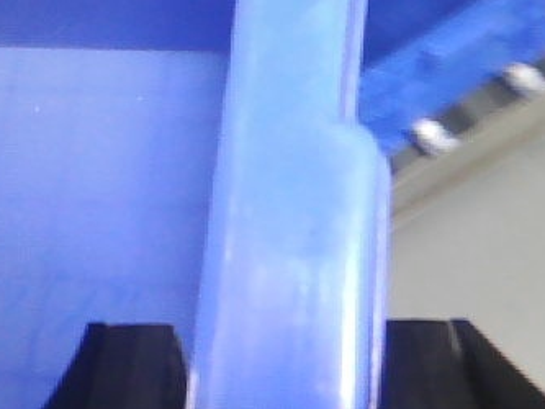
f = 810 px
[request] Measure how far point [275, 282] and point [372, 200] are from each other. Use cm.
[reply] 1.8 cm
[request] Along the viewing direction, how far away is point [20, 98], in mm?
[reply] 312 mm
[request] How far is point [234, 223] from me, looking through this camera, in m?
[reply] 0.117 m
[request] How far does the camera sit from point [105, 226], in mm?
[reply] 293 mm
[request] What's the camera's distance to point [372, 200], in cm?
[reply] 11.6 cm
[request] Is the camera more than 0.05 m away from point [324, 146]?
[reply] Yes
